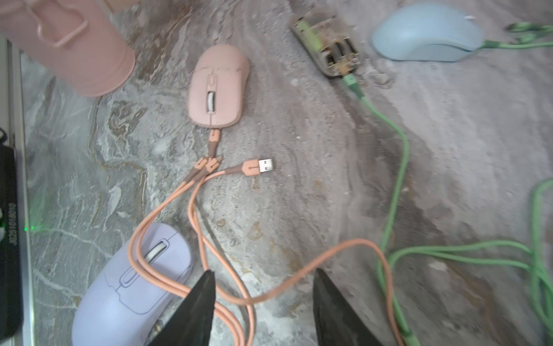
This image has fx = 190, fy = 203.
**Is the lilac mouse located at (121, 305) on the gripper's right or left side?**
My answer: left.

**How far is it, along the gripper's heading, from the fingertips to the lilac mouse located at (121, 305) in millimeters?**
19 millimetres in the pointing direction.

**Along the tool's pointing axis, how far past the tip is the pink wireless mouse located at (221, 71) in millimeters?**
163 millimetres forward.

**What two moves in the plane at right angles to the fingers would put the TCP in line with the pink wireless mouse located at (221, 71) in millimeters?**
48 millimetres left and 84 millimetres up should do it.

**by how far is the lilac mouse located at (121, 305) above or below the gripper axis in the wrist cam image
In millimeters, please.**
That's 53 millimetres down, gripper frame.

